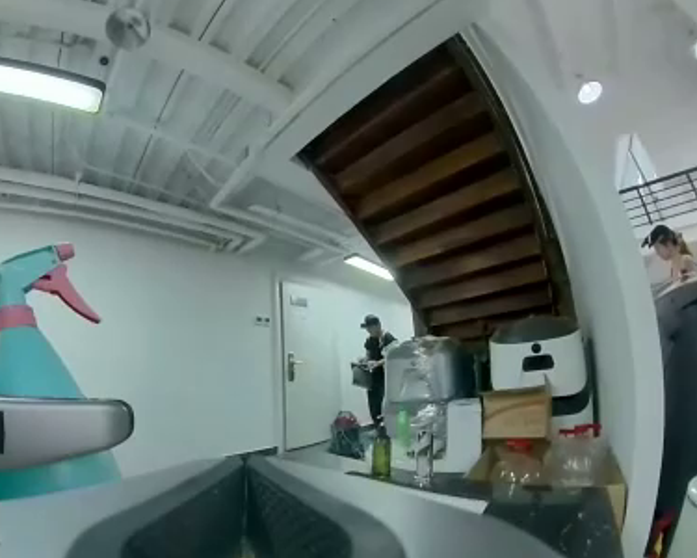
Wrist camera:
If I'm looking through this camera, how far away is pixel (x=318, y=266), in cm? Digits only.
397.7

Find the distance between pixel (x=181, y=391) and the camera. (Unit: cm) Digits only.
201.7

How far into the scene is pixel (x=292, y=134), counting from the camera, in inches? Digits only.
68.5

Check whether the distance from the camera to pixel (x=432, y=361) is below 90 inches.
yes

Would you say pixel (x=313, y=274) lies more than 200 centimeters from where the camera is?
yes

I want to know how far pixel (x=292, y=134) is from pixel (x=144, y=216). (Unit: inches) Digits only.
54.4

